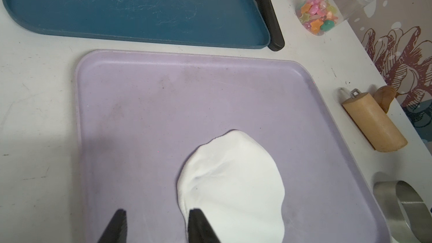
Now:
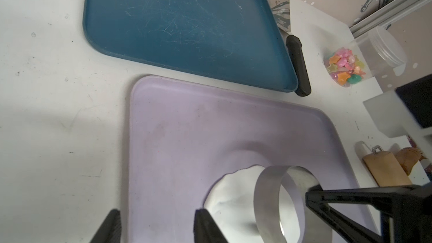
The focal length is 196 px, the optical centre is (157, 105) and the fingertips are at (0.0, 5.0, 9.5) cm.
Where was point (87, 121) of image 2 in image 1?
[24, 114]
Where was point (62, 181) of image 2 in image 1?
out of view
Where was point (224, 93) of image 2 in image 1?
[190, 59]
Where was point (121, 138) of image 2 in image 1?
[69, 128]
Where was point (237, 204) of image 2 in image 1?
[214, 176]
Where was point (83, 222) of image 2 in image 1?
[29, 232]
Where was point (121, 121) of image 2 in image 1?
[68, 108]
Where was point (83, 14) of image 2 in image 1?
out of view
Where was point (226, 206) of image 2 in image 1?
[203, 180]
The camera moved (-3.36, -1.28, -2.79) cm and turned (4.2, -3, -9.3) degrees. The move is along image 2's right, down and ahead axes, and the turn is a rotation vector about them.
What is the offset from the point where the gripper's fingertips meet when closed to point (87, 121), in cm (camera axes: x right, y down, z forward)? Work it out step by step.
Same point in image 1: (24, 114)
Lens distortion: small
With the camera's turn undone = (24, 114) rotated by (-4.2, 3, 9.3) degrees = (37, 108)
Disparity in x = 37 − 87 = -50 px
Pixels from centre = 37 − 157 = -120 px
Depth = (focal length × move right − pixels from centre × move ahead) / disparity = (196 × (-3.36) − (-120) × (-2.79)) / (-50) = (-658.56 − 334.8) / (-50) = -993.36 / (-50) = 19.9 cm
Right of the camera ≈ -7.2 cm
Down from the camera ≈ 1.5 cm
Offset = (right, down, depth) − fingertips = (-7.2, 1.5, 19.9) − (0.0, 5.0, 9.5) = (-7.2, -3.5, 10.4) cm
Is that point where the fingertips would close? no
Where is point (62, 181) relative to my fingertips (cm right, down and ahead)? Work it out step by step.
Same point in image 1: out of view, so can't triangulate
Estimated depth ≈ 17.1 cm
Right of the camera ≈ -8.4 cm
Down from the camera ≈ 6.2 cm
Offset = (right, down, depth) − fingertips = (-8.4, 6.2, 17.1) − (0.0, 5.0, 9.5) = (-8.4, 1.2, 7.6) cm
Is that point where the fingertips would close? no
